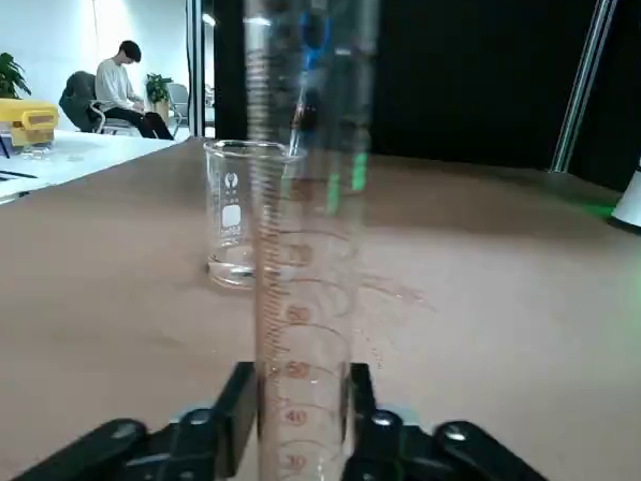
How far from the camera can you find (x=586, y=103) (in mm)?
1244

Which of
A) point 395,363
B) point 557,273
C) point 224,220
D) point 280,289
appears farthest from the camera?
point 557,273

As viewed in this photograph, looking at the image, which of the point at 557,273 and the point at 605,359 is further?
the point at 557,273

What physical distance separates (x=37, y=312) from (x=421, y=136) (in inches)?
46.53

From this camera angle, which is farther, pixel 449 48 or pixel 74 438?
pixel 449 48

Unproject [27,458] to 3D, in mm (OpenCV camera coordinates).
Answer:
(-137, 102, 193)

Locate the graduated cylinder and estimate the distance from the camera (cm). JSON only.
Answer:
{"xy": [308, 253], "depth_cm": 9.5}

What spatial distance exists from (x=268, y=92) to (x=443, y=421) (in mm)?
220

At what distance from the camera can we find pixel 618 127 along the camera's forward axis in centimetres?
110.4

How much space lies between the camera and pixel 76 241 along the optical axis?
447mm

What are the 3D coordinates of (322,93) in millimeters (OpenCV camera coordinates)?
(0, -29, 83)

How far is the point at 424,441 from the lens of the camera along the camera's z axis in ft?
0.343

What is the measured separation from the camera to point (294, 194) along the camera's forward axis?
9.1 centimetres

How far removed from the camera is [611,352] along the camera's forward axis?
12.62 inches

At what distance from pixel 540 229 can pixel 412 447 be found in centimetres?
63.4

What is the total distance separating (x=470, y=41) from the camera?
47.50 inches

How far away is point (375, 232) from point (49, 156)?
71.4cm

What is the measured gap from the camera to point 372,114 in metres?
1.286
